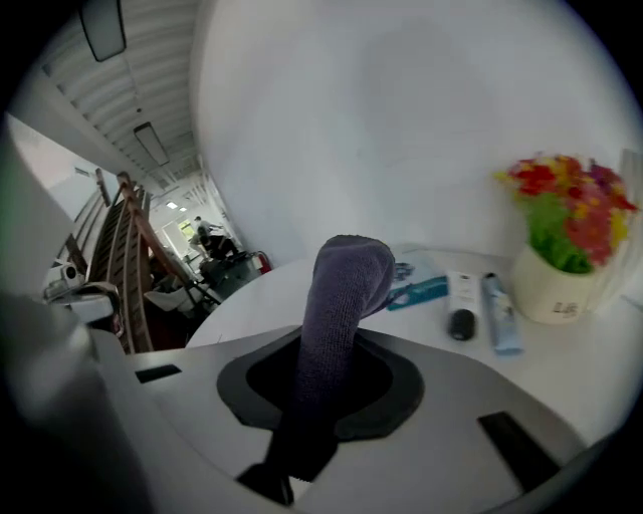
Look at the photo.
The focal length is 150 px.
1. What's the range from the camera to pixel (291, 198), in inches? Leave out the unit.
22.9
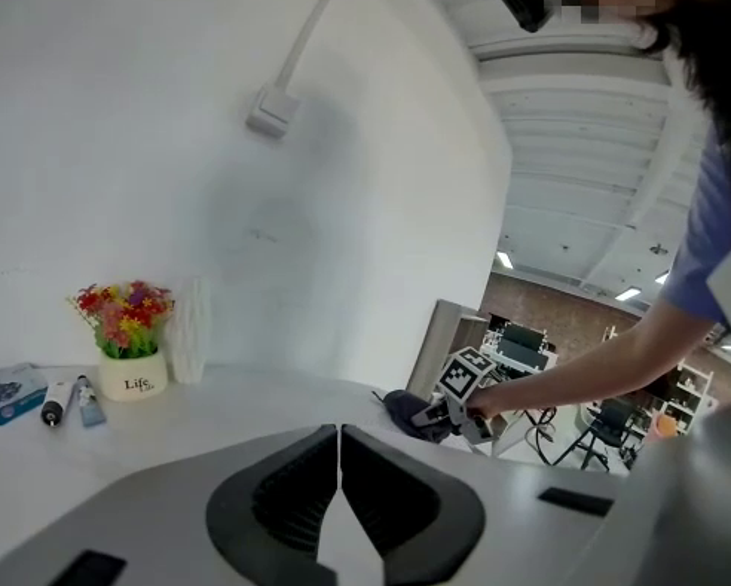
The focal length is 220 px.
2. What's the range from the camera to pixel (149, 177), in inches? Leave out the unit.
10.7
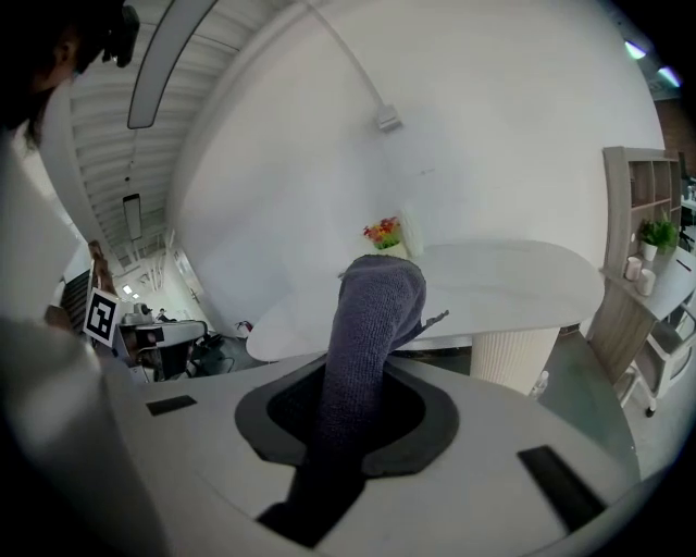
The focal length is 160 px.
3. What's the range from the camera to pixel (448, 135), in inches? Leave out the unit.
18.4
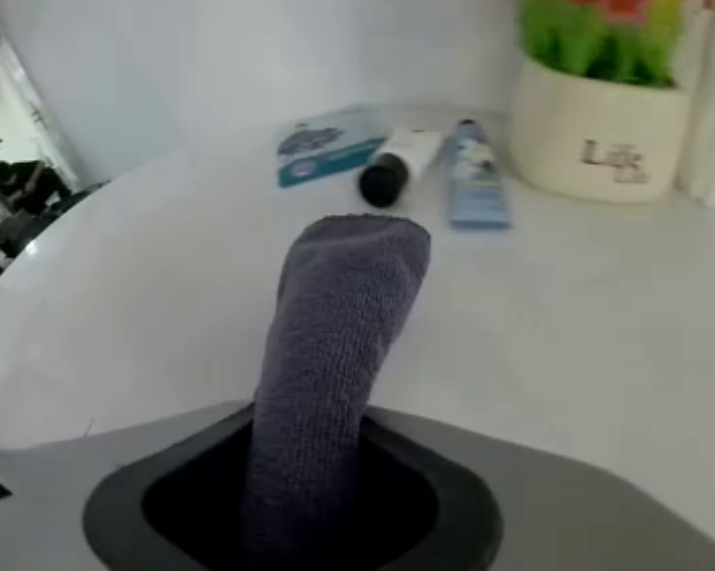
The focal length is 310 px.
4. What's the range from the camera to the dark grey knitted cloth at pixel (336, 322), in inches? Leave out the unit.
3.7
